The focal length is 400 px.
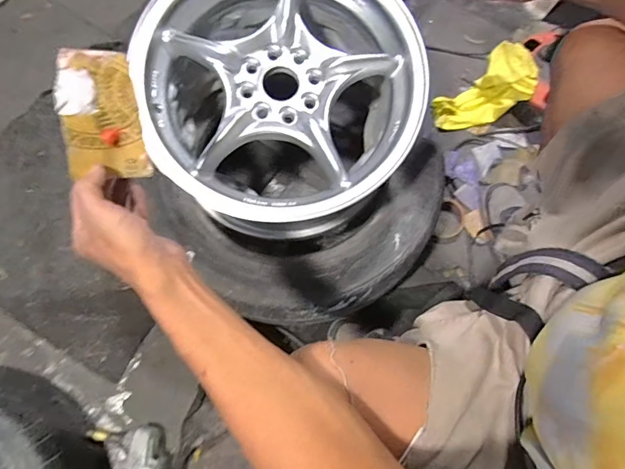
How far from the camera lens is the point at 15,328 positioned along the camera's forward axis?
788 mm

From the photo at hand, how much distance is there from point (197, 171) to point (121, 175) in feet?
0.528

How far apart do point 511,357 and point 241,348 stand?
0.946 feet

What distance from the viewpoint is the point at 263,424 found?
0.294 m

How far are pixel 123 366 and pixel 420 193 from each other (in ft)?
2.097

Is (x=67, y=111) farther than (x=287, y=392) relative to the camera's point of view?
Yes

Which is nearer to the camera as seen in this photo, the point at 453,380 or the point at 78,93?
the point at 78,93

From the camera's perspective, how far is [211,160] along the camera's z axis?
1.825 ft

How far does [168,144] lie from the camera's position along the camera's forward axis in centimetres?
55.0

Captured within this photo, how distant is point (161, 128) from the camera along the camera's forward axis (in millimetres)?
558

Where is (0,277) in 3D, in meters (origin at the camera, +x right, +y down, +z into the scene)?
(-0.624, 0.087, 0.815)

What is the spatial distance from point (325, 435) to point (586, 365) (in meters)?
0.185

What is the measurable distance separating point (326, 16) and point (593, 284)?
21.60 inches

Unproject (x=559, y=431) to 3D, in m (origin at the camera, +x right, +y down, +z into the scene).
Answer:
(0.172, 0.137, 0.280)

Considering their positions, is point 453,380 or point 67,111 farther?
point 453,380

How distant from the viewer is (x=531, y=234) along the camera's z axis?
52.8 centimetres

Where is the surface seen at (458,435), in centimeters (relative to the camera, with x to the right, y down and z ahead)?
(13.1, 18.0, 36.1)

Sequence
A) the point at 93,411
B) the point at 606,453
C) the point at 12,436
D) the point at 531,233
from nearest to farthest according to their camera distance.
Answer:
the point at 606,453
the point at 531,233
the point at 12,436
the point at 93,411

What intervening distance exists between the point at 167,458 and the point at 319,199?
0.525 m

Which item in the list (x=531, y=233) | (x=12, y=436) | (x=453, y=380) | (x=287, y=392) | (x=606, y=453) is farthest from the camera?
(x=12, y=436)

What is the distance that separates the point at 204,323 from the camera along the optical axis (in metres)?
0.324

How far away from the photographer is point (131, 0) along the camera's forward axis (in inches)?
40.64

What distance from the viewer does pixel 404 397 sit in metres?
0.365
